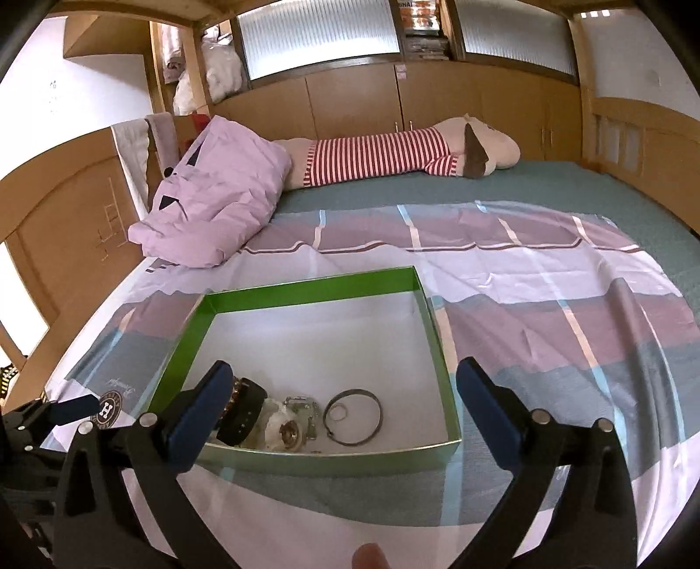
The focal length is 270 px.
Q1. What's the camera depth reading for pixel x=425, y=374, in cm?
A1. About 26.7 centimeters.

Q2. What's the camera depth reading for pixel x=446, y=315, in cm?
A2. About 32.5 centimeters.

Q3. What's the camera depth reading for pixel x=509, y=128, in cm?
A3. About 94.1 centimeters.

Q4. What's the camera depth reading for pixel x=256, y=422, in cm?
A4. About 22.6 centimeters.

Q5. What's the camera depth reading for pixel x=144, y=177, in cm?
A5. About 62.1 centimeters.

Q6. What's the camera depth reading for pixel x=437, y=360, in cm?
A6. About 22.3 centimeters.

